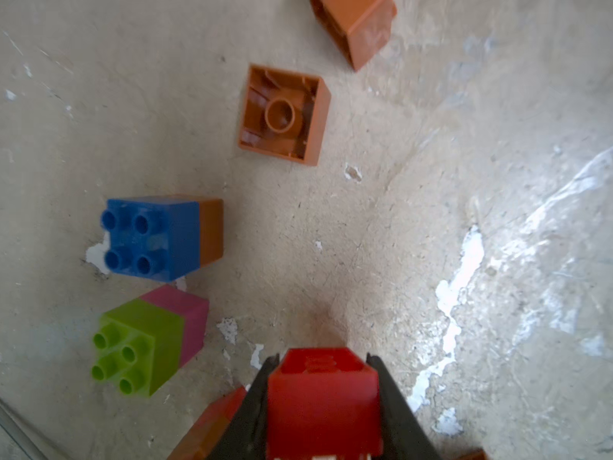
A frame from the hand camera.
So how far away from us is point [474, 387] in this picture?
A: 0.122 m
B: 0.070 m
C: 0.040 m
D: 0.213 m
A
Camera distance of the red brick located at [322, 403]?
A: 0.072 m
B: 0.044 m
A
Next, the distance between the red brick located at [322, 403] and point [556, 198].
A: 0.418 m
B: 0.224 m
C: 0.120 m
C
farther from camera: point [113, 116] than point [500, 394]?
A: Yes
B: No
A
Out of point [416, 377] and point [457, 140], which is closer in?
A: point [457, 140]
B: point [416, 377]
A
